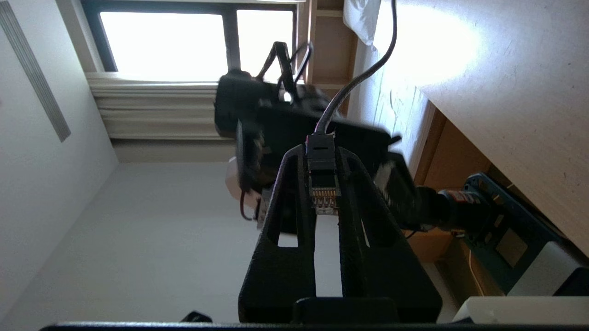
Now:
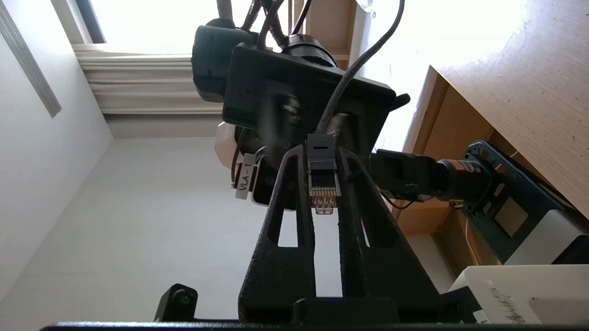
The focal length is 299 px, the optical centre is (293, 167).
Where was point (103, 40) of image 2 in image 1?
[115, 69]
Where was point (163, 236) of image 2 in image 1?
[163, 262]
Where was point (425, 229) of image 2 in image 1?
[429, 258]
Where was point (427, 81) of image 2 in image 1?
[426, 114]
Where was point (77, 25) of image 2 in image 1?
[91, 55]
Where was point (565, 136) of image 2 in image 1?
[557, 172]
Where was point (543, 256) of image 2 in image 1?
[544, 288]
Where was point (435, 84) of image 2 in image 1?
[433, 117]
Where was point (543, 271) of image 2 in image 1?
[544, 303]
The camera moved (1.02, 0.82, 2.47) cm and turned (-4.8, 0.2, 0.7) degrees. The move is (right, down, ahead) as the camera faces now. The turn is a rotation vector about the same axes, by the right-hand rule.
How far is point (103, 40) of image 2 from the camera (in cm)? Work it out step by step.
Same point in image 1: (115, 69)
Lens distortion: small
Corrected for the turn = (115, 69) rotated by (4.8, -0.2, -0.7) degrees = (107, 42)
Shift in x = 107 − 103 = 4 px, too small to triangulate
Depth ≈ 237.2 cm
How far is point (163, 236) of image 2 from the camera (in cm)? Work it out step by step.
Same point in image 1: (163, 262)
Lens distortion: small
Corrected for the turn = (163, 262) rotated by (4.8, -0.2, -0.7) degrees = (166, 237)
Shift in x = 166 − 163 = 3 px, too small to triangulate
Depth ≈ 186.9 cm
